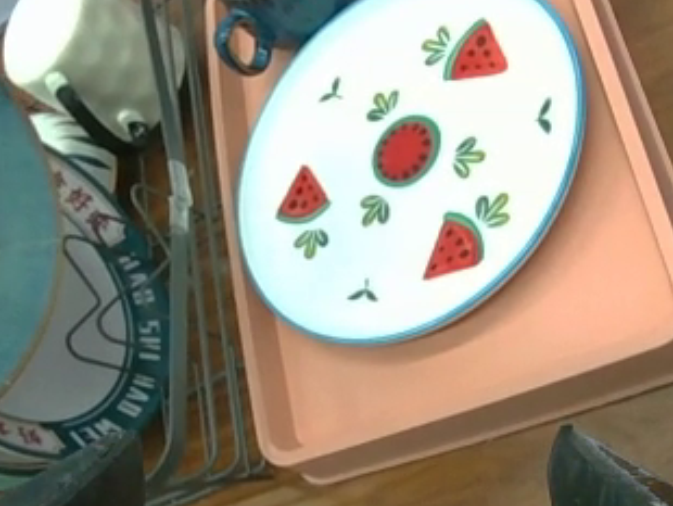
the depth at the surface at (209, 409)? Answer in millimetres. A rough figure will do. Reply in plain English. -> The range from the camera to the surface at (209, 409) is 509 millimetres.
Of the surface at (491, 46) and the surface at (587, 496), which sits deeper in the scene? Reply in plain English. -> Seen from the camera, of the surface at (491, 46) and the surface at (587, 496) the further one is the surface at (491, 46).
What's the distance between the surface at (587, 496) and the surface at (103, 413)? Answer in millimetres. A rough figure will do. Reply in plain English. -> The direct distance between the surface at (587, 496) and the surface at (103, 413) works out to 404 millimetres.
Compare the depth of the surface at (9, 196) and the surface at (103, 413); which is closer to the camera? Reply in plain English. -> Measured from the camera, the closer of the surface at (9, 196) and the surface at (103, 413) is the surface at (9, 196).
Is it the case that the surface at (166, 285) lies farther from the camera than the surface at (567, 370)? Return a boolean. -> True
